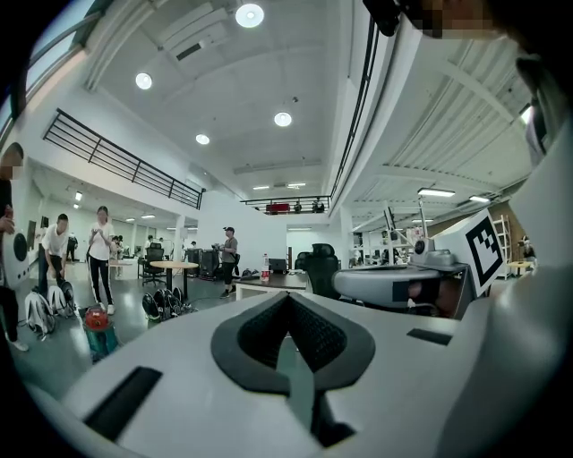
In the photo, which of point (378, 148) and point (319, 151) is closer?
point (378, 148)

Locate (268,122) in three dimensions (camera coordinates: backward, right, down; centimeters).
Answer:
(-424.0, -65.2, -382.1)

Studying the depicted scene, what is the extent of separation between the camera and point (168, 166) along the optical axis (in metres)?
3.928

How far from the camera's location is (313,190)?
8.044 metres

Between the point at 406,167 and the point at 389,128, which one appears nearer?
the point at 389,128

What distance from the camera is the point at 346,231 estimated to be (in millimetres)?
3451

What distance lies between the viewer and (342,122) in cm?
344.0

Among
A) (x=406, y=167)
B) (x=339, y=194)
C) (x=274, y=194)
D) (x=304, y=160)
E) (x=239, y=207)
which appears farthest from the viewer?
(x=274, y=194)

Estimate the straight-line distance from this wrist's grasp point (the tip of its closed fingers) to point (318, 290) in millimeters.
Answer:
1508

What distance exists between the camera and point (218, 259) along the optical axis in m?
4.242

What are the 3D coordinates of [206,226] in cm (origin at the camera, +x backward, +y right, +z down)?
(-503.6, -322.3, 3.5)

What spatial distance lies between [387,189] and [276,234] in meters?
3.689

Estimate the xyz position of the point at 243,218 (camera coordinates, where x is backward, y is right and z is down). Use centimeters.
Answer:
(-489.4, -159.1, -26.9)

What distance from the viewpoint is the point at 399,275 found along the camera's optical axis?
9.1 cm

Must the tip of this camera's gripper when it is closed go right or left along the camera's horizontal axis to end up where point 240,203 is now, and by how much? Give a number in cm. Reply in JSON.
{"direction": "left", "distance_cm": 175.7}

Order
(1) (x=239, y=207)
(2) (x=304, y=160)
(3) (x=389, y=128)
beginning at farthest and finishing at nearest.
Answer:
(2) (x=304, y=160)
(1) (x=239, y=207)
(3) (x=389, y=128)

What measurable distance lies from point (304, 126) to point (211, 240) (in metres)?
5.616

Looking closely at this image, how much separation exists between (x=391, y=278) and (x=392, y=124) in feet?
5.983

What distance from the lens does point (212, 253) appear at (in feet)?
13.793

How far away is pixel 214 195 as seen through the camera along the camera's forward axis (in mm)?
5278

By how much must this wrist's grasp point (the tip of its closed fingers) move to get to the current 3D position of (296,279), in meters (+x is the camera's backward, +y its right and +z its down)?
(-1.552, 0.131, 0.635)

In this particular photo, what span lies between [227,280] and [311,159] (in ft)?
20.309

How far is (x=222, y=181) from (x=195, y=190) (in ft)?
5.987

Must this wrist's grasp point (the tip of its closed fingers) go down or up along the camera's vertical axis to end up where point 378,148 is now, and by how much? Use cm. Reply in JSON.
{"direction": "up", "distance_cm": 107.4}

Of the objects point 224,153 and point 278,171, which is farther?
point 278,171

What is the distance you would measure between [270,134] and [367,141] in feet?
14.569

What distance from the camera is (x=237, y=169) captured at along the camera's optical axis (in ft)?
23.196
